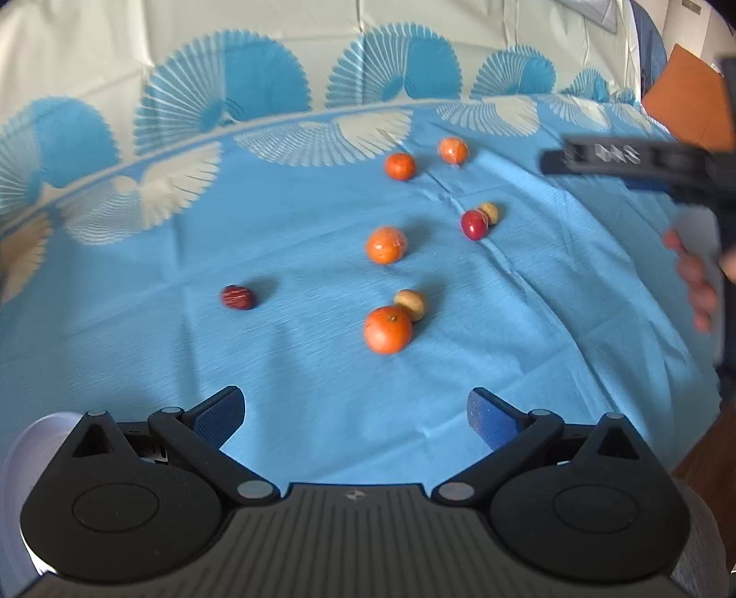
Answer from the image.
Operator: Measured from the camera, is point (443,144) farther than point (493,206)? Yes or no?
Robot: Yes.
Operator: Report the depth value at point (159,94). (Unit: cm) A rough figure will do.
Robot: 36
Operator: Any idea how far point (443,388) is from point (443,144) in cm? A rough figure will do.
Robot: 32
